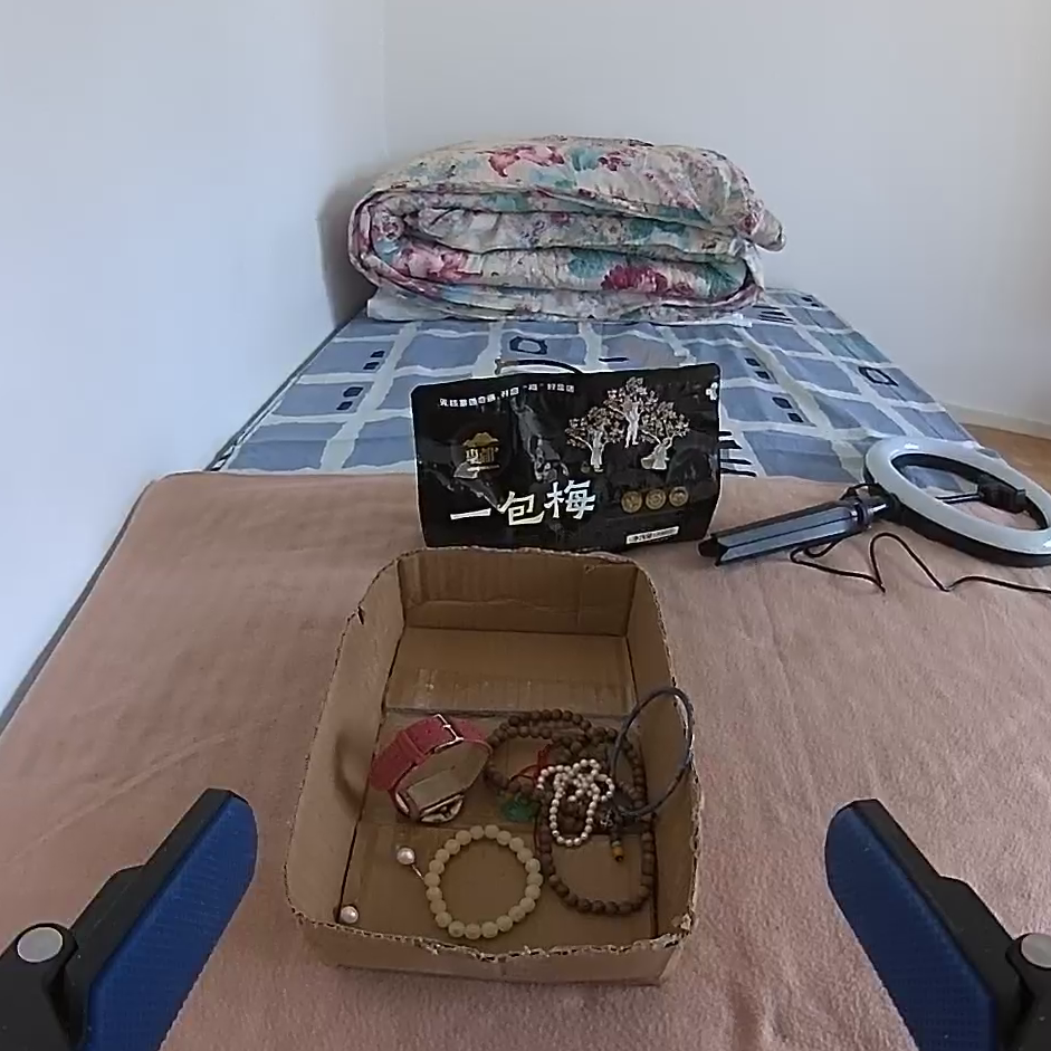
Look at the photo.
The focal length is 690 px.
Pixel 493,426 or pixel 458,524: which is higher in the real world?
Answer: pixel 493,426
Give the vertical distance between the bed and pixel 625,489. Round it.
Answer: 0.05 meters
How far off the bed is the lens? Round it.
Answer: 0.32 meters
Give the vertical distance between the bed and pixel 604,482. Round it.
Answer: 0.06 meters
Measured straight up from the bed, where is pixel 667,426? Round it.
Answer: 0.10 meters
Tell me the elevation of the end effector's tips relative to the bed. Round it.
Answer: 0.21 meters
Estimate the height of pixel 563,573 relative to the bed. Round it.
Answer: 0.05 meters
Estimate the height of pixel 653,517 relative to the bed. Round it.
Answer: 0.03 meters
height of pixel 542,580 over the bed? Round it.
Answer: 0.04 meters
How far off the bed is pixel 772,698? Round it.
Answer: 0.00 meters
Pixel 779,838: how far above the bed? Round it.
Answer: 0.00 meters
